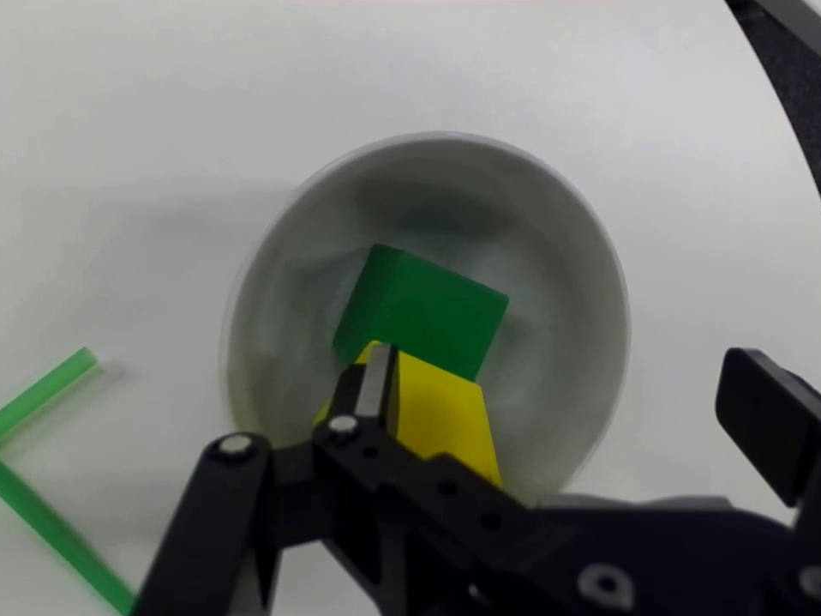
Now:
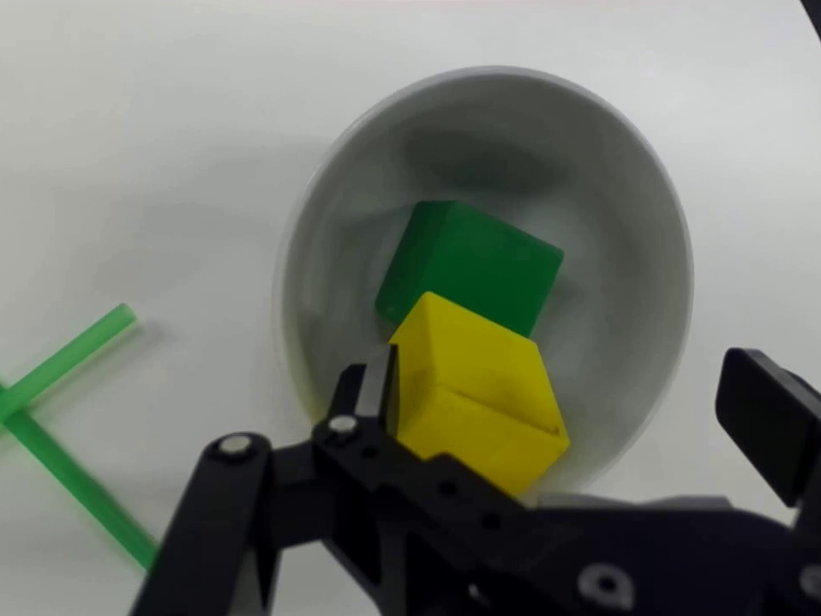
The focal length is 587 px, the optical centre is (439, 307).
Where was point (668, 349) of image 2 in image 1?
[608, 390]
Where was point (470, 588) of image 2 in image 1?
on the gripper
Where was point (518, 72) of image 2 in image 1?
[455, 137]
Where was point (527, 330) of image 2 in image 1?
[472, 374]
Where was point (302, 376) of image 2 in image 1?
[252, 423]
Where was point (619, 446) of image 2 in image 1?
[562, 482]
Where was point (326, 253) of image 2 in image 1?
[281, 298]
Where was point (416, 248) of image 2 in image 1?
[367, 293]
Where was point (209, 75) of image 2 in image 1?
[168, 127]
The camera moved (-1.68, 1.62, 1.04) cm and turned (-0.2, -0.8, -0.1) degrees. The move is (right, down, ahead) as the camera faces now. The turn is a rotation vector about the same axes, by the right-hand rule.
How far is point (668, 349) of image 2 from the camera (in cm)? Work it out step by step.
In image 1: (608, 390)
Lens distortion: small
Without the rotation = (608, 390) rotated by (0.2, 0.8, 0.1) degrees = (617, 389)
Shift in x = 617 - 668 = -51 px
Pixels from centre = 617 - 439 = 178 px
Depth = (focal length * move right - pixels from centre * move ahead) / shift = (587 * (-1.68) - 178 * 1.04) / (-51) = (-986.16 - 185.12) / (-51) = -1171.28 / (-51) = 23.0 cm
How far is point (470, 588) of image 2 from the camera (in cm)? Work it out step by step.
In image 1: it moves with the camera, so can't triangulate
Depth: about 8.1 cm
